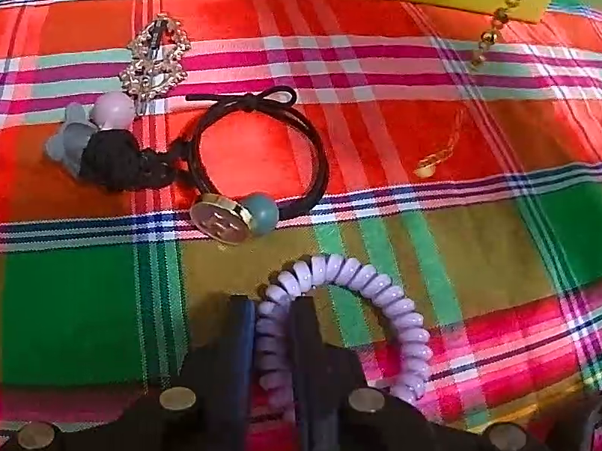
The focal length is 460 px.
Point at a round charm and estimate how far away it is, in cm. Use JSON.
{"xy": [219, 218], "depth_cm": 13.8}
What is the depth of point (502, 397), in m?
0.12
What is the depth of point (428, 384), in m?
0.12
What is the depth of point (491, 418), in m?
0.12
